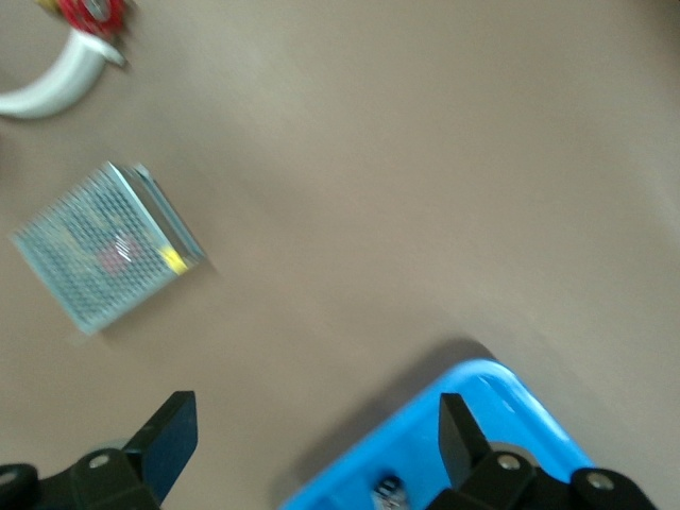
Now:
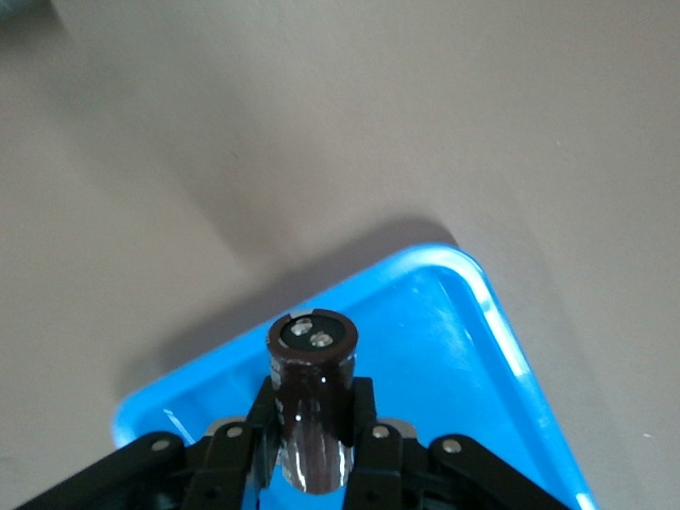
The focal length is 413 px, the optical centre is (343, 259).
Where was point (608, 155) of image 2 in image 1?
[580, 271]
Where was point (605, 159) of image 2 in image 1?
[579, 274]
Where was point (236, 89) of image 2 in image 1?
[322, 284]
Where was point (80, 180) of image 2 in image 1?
[229, 360]
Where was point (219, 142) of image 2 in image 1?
[316, 318]
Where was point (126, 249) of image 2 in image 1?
[264, 400]
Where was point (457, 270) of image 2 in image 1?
[496, 375]
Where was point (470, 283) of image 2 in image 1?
[507, 382]
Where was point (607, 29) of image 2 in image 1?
[552, 197]
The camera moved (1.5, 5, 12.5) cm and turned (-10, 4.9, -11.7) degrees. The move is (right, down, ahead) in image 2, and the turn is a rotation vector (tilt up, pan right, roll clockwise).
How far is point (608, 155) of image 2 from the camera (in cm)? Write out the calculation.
Same point in image 1: (580, 271)
Lens distortion: small
Without the rotation = (580, 271) rotated by (10, -4.9, 11.7) degrees = (536, 243)
Parallax in y = 243 - 155 = 88 px
Pixels from centre = 243 - 259 = -16 px
Depth = (focal length * move down - pixels from centre * move ahead) / parallax = (413 * 5 - (-16) * 12.5) / 88 = (2065 - (-200)) / 88 = 2265 / 88 = 25.7 cm
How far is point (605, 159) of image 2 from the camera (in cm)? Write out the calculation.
Same point in image 1: (579, 274)
Lens distortion: small
Without the rotation = (579, 274) rotated by (10, -4.9, 11.7) degrees = (534, 245)
Parallax in y = 245 - 159 = 86 px
Pixels from centre = 245 - 259 = -14 px
Depth = (focal length * move down - pixels from centre * move ahead) / parallax = (413 * 5 - (-14) * 12.5) / 86 = (2065 - (-175)) / 86 = 2240 / 86 = 26.0 cm
